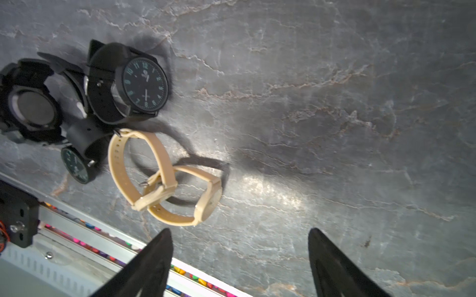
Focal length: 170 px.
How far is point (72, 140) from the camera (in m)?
0.142
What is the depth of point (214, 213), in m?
0.169
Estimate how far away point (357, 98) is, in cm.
12.9
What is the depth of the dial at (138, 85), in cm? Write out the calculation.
True span ≈ 3.5 cm
Endpoints: (123, 88), (166, 81)
Span in the image = √((166 - 123)² + (88 - 81)²) = 44 px
Distance from the camera = focal length × true span / span in the image = 170 × 3.5 / 44 = 13.5 cm
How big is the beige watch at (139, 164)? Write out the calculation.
True span ≈ 7.0 cm
Endpoints: (125, 128), (155, 204)
Span in the image = √((155 - 125)² + (204 - 128)²) = 82 px
